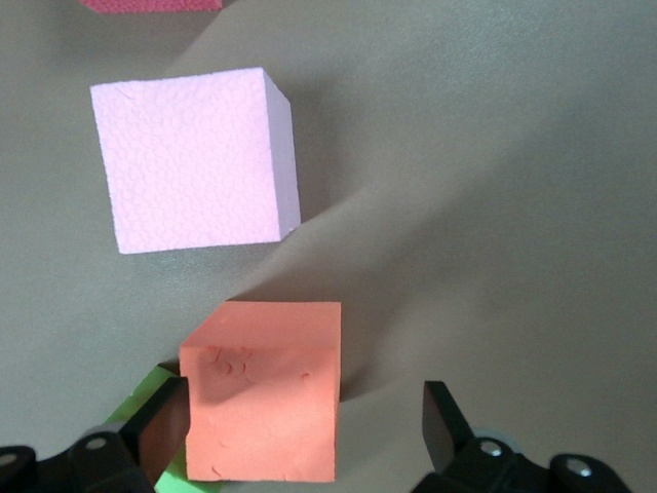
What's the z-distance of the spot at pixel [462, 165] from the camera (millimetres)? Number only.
194

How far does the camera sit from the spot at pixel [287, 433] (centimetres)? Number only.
15.9

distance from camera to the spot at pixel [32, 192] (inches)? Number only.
8.1

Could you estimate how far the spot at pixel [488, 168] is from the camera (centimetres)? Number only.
19.4

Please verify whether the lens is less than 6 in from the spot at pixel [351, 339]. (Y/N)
N

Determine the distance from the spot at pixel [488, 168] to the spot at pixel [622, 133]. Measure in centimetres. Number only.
6.5

